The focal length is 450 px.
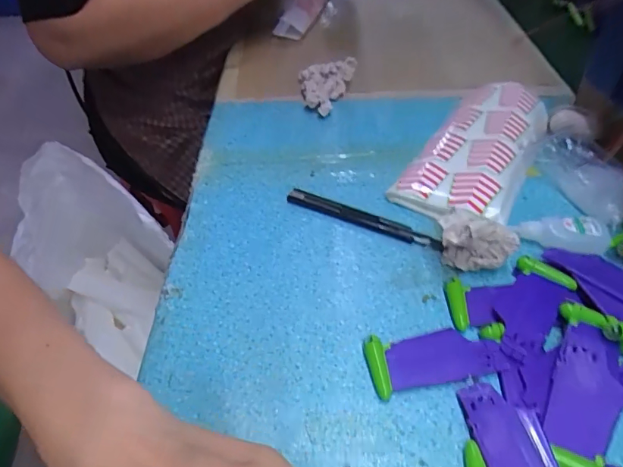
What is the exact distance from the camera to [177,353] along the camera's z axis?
0.317m

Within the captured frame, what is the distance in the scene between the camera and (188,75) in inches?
24.78

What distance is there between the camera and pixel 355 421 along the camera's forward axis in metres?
0.286

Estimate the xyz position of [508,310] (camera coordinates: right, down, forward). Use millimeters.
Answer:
(144, 56, 327)

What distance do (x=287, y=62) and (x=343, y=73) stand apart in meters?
0.167

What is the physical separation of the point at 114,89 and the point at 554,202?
0.583 m

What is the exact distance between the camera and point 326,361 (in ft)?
1.031

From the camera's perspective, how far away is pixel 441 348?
0.309m

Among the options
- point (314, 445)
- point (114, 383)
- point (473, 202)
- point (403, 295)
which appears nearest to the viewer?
point (114, 383)

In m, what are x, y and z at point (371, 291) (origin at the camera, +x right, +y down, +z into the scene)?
(0.048, 0.046, 0.356)

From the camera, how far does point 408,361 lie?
30.5cm

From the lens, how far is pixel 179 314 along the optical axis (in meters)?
0.341

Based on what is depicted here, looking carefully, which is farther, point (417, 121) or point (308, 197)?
point (417, 121)

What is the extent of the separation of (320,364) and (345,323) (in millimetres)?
37

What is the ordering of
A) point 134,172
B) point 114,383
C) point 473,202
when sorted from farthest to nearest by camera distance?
1. point 134,172
2. point 473,202
3. point 114,383

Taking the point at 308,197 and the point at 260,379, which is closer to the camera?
the point at 260,379

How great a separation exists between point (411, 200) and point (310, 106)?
7.41 inches

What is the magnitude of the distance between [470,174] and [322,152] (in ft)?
0.498

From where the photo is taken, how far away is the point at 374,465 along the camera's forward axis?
0.267 metres

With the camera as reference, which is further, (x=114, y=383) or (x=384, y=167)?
(x=384, y=167)

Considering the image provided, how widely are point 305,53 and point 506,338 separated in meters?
0.516

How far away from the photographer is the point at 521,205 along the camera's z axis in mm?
413

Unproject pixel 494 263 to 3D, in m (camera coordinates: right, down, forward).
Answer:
(0.143, 0.023, 0.351)
